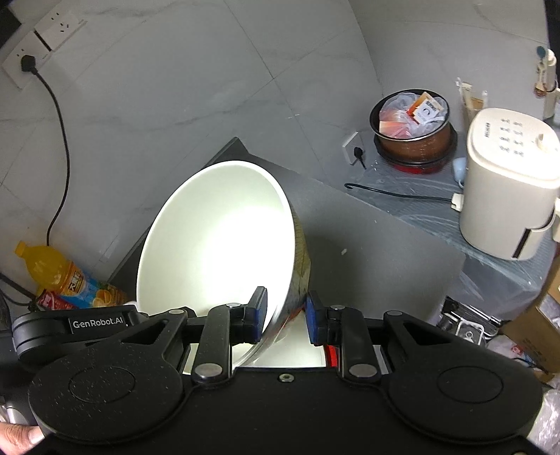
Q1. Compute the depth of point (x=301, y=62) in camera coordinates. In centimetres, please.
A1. 56.0cm.

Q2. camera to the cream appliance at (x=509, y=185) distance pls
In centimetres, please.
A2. 26.6cm.

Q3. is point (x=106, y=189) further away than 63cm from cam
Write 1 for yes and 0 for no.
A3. 0

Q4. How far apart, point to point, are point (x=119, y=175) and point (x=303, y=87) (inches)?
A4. 19.0in.

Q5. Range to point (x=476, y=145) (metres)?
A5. 0.306m.

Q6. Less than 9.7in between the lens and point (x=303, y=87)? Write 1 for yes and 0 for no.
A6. 0

